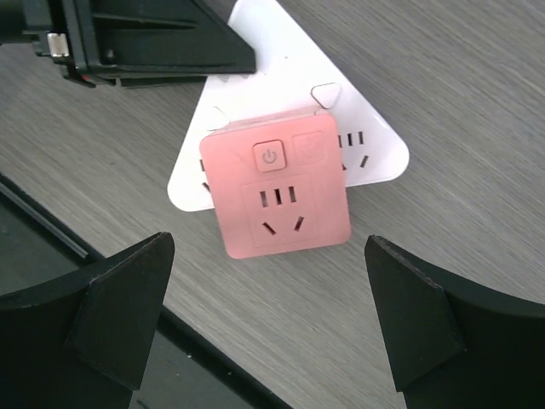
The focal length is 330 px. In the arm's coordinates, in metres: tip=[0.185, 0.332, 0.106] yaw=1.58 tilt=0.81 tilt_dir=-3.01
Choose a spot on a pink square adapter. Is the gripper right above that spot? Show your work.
Pink square adapter: pixel (275, 174)
Where the gripper would land: (273, 236)
Error right in the picture ≈ 0.001 m
Error up in the picture ≈ 0.032 m
Picture right, in the arm's axes = (cos(yaw), sin(yaw)) = (cos(1.58), sin(1.58)) = (-0.009, 1.000)
Picture up, in the arm's axes = (-sin(yaw), cos(yaw)) = (-1.000, -0.009)
Move = error right · picture right + error up · picture up = 0.001 · (-0.009, 1.000) + 0.032 · (-1.000, -0.009) = (-0.032, 0.001) m
Target = tip + move = (0.185, 0.332) + (-0.032, 0.001) = (0.153, 0.333) m
Length of the move = √((-0.032)² + 0.001²) = 0.032 m
Lined up (within 0.02 m)? 0.032 ≥ 0.02, so no
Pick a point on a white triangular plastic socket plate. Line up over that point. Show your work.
White triangular plastic socket plate: pixel (295, 77)
Where the gripper would land: (273, 236)
Error right in the picture ≈ 0.009 m
Error up in the picture ≈ 0.088 m
Picture right, in the arm's axes = (cos(yaw), sin(yaw)) = (cos(1.58), sin(1.58)) = (-0.009, 1.000)
Picture up, in the arm's axes = (-sin(yaw), cos(yaw)) = (-1.000, -0.009)
Move = error right · picture right + error up · picture up = 0.009 · (-0.009, 1.000) + 0.088 · (-1.000, -0.009) = (-0.088, 0.008) m
Target = tip + move = (0.185, 0.332) + (-0.088, 0.008) = (0.097, 0.340) m
Length of the move = √((-0.088)² + 0.008²) = 0.088 m
Lined up already (within 0.02 m)? 0.088 ≥ 0.02, so no
